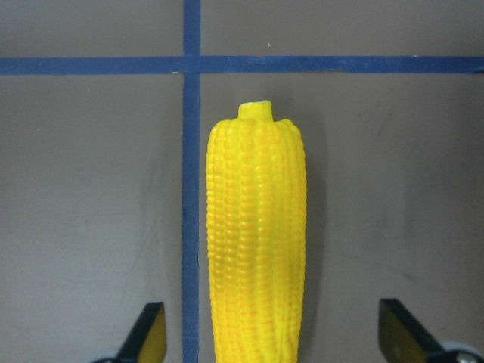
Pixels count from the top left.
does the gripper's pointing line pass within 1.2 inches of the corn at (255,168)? no
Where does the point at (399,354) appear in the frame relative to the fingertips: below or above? below
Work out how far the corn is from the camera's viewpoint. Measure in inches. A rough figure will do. about 6 inches
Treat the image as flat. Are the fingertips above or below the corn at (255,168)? below
